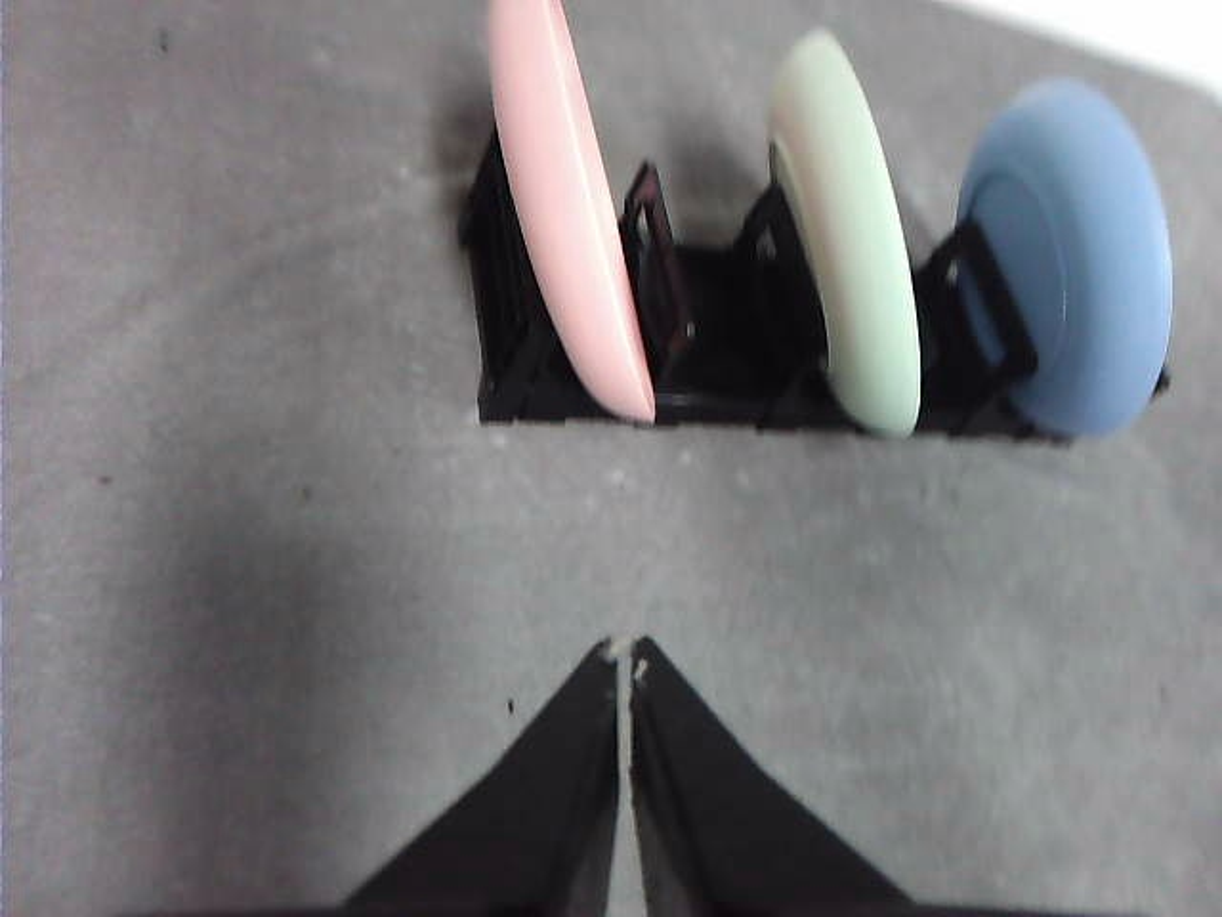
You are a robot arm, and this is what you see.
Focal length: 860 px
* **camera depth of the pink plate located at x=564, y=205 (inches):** 12.0
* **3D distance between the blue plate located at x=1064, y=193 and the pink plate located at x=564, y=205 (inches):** 10.0
